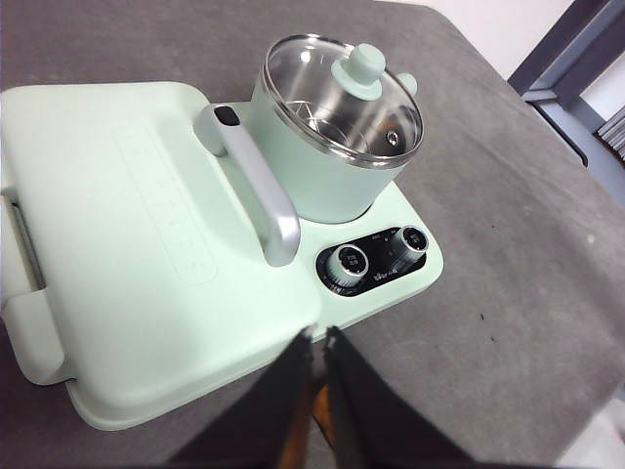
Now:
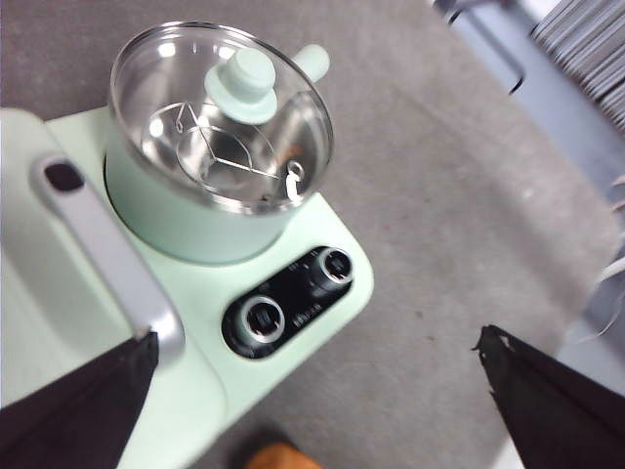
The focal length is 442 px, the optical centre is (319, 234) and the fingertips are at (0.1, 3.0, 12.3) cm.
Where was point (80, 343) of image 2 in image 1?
[223, 234]
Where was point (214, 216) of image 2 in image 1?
[328, 162]
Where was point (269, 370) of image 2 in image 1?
[353, 306]
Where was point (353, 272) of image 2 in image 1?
[427, 249]
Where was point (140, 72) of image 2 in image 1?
[284, 66]
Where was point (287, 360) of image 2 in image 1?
[368, 303]
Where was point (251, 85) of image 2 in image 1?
[368, 67]
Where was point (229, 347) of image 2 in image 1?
[321, 280]
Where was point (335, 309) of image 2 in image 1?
[409, 277]
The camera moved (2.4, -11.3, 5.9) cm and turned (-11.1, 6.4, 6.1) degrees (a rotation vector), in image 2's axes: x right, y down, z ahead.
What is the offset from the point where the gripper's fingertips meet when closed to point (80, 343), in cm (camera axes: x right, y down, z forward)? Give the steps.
Match in image 1: (223, 234)
Lens distortion: small
With the camera's turn undone = (223, 234) rotated by (11.1, -6.4, -6.1) degrees = (163, 160)
Disparity in y = 160 − 343 = -183 px
Pixels from centre = 160 − 234 = -74 px
Depth = (focal length × move down − pixels from centre × move ahead) ÷ disparity = (442 × (-11.3) − (-74) × 5.9) ÷ (-183) = (-4994.6 − (-436.6)) ÷ (-183) = -4558 ÷ (-183) = 24.9 cm
Right of the camera ≈ -13.3 cm
Down from the camera ≈ 6.1 cm
Offset = (right, down, depth) − fingertips = (-13.3, 6.1, 24.9) − (0.1, 3.0, 12.3) = (-13.4, 3.1, 12.6) cm
Is that point where the fingertips would close? no
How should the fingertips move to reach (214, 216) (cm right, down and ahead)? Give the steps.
Match in image 1: (328, 162)
Lens distortion: small
With the camera's turn undone = (328, 162) rotated by (11.1, -6.4, -6.1) degrees = (265, 72)
Disparity in y = 72 − 216 = -144 px
Pixels from centre = 72 − 234 = -162 px
Depth = (focal length × move down − pixels from centre × move ahead) ÷ disparity = (442 × (-11.3) − (-162) × 5.9) ÷ (-144) = (-4994.6 − (-955.8)) ÷ (-144) = -4038.8 ÷ (-144) = 28.0 cm
Right of the camera = (x − centre x) × depth ÷ focal length = (214 − 319) × 28.0 ÷ 442 = -6.7 cm
Down from the camera = (y − centre y) × depth ÷ focal length = (216 − 234) × 28.0 ÷ 442 = -1.1 cm
Offset = (right, down, depth) − fingertips = (-6.7, -1.1, 28.0) − (0.1, 3.0, 12.3) = (-6.8, -4.1, 15.7) cm
Is that point where the fingertips would close? no
